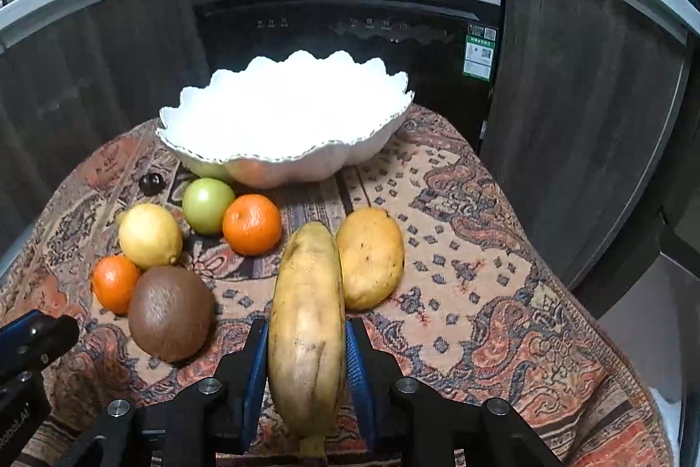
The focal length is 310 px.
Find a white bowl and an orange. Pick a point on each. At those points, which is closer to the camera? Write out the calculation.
White bowl: pixel (303, 117), depth: about 37.9 cm
Orange: pixel (253, 223), depth: about 22.8 cm
Compare the depths: 22.8 < 37.9
Closer: orange
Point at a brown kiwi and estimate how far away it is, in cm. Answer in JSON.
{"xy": [172, 306], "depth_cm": 17.5}
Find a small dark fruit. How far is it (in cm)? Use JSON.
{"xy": [152, 182], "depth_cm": 31.3}
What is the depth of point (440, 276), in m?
0.212
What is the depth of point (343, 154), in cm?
23.6
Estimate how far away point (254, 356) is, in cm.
9.4
